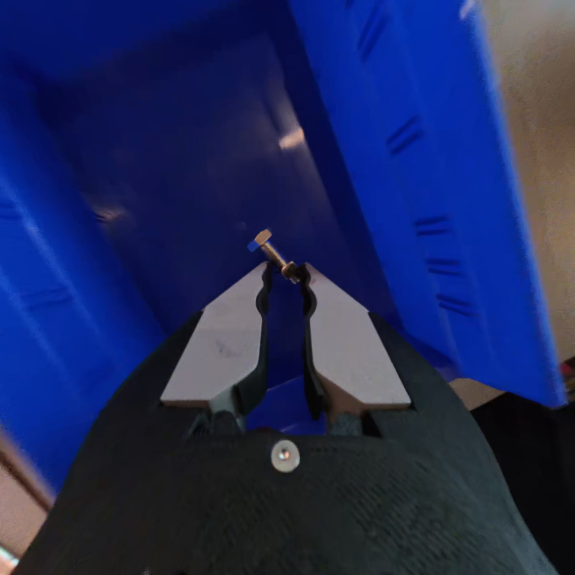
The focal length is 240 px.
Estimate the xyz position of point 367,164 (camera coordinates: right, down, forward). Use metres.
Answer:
(0.051, -0.078, 0.154)

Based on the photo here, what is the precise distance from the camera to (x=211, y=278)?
0.189m

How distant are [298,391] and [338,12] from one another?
238 millimetres

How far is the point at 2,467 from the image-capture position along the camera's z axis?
204 millimetres

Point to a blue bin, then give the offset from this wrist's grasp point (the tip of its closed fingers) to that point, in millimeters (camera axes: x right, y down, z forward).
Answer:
(404, 155), offset (59, -52, -31)

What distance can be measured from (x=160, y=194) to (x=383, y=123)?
153 mm

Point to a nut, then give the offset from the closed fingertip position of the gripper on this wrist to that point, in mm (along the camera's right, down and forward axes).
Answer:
(288,270), offset (1, 5, -9)

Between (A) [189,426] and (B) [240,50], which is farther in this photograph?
(B) [240,50]

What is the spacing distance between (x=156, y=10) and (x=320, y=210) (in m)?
0.156

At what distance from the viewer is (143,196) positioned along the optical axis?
0.176 meters

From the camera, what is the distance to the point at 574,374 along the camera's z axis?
0.241 metres

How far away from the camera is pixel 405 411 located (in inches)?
2.44

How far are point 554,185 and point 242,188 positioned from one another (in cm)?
24.6

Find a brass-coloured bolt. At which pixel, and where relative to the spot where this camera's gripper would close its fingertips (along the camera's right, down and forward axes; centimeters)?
[273,253], offset (-0.8, -0.6, -0.6)

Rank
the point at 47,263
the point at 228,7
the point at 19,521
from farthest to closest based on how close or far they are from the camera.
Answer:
the point at 19,521 > the point at 228,7 > the point at 47,263

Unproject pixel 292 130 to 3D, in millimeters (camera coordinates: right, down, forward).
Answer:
(4, -113, 174)

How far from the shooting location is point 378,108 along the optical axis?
124 millimetres

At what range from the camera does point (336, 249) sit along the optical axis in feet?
0.623

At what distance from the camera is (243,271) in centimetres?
18.9

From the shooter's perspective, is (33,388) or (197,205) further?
(197,205)
